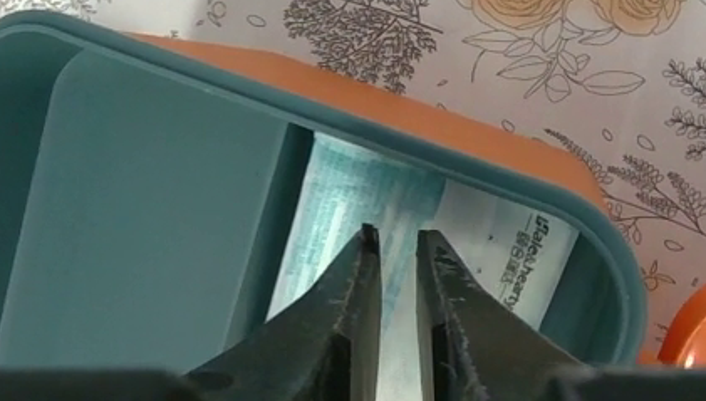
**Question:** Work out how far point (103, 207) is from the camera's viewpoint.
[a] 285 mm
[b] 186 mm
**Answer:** [b]

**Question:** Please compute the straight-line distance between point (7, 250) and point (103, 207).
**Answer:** 29 mm

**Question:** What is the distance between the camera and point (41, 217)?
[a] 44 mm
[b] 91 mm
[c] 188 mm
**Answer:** [c]

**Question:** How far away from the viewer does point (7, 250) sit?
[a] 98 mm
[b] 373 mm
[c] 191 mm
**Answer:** [c]

